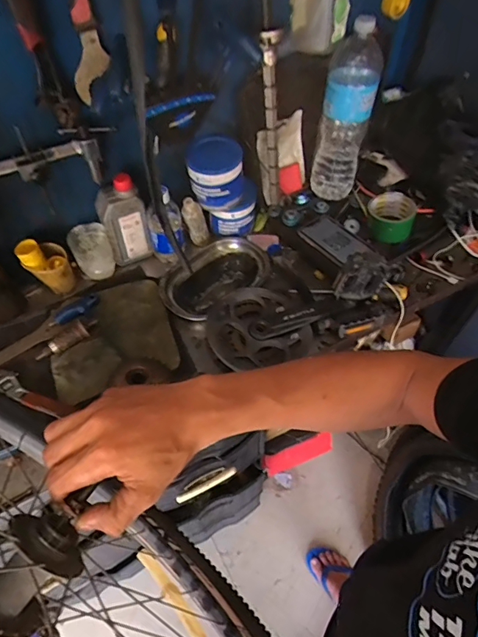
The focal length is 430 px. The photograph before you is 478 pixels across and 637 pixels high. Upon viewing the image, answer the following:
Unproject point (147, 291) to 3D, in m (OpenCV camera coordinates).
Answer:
(-0.177, -0.051, 0.829)

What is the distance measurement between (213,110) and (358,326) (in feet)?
1.489

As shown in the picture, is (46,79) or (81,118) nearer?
(46,79)

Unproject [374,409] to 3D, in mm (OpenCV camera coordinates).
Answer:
(131, 88, 414)

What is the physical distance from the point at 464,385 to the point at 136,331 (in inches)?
22.55

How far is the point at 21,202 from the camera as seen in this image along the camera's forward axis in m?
0.728

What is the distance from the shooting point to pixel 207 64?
2.330 ft

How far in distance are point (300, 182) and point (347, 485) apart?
104.0cm

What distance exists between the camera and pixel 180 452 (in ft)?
1.119

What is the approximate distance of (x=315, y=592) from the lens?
1.271m

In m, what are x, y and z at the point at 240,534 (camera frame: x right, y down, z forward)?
(0.005, 0.689, 1.353)

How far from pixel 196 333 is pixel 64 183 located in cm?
34.5

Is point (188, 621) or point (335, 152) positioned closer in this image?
point (188, 621)

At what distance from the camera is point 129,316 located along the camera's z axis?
2.630 feet

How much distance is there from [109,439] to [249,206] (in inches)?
26.09

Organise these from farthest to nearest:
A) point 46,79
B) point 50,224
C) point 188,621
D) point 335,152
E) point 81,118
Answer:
1. point 335,152
2. point 50,224
3. point 81,118
4. point 46,79
5. point 188,621

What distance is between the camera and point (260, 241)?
0.907 m

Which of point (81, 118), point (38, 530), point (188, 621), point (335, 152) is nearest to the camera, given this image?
point (38, 530)

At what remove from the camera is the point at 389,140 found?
2.984 ft

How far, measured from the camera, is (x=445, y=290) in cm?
83.2

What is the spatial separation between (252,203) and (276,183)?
0.065m

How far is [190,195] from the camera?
2.761 ft

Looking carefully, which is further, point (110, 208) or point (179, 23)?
point (110, 208)
